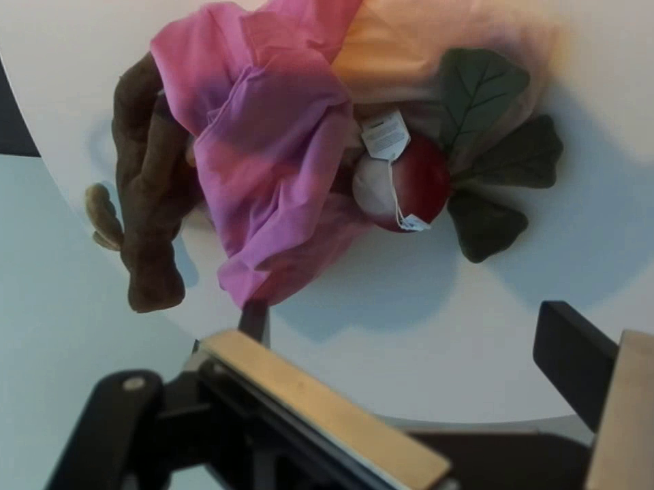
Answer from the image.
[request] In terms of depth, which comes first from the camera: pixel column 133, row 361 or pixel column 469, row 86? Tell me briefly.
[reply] Going with pixel column 469, row 86.
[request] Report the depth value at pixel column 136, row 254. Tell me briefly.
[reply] Approximately 16.8 inches.
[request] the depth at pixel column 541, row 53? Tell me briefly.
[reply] Around 15.1 inches.
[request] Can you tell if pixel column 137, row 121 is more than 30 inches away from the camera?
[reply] No.
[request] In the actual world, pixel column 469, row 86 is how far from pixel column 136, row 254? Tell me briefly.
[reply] I'd say 12.0 inches.
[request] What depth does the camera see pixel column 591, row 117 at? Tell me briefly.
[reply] Estimated at 16.7 inches.
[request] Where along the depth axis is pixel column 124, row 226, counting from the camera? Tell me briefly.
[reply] It's about 16.6 inches away.
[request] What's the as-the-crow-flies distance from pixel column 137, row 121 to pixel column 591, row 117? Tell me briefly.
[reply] The distance is about 14.5 inches.
